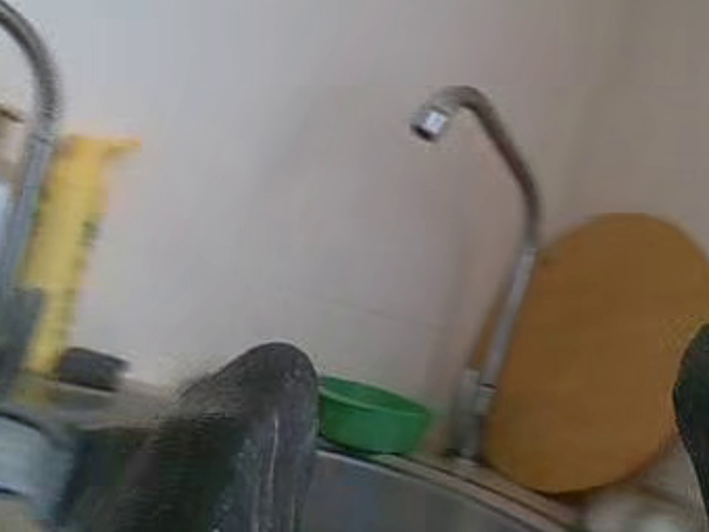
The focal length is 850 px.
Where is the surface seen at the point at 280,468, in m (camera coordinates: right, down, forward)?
(-0.007, 0.018, 0.077)

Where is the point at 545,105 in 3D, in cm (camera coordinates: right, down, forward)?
(19.8, -16.5, 86.8)

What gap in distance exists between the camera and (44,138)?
0.56 metres

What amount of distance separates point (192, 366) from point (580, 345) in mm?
358

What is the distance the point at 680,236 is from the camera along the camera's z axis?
76.7 cm

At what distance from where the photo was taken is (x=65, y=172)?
65.3 cm

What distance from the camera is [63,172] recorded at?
65.2cm

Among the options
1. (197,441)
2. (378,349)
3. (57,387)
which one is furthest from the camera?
(378,349)

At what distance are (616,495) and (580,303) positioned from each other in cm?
19.9

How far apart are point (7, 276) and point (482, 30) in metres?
0.51

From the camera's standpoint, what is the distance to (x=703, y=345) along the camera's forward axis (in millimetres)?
98

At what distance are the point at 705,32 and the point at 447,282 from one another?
362 mm

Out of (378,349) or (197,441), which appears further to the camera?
(378,349)

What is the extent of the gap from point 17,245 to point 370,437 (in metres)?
0.31

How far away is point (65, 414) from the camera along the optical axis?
22.00 inches

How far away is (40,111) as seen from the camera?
0.56 metres

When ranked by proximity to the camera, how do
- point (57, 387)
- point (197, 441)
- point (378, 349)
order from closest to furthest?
point (197, 441) < point (57, 387) < point (378, 349)

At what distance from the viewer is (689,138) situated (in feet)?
2.63

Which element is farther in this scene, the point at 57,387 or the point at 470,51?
the point at 470,51

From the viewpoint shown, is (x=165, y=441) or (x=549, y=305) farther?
(x=549, y=305)

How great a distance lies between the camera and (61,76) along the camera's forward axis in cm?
67.5

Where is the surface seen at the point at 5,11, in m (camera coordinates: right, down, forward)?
(-0.207, -0.151, 0.532)

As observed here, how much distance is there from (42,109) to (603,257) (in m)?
0.52
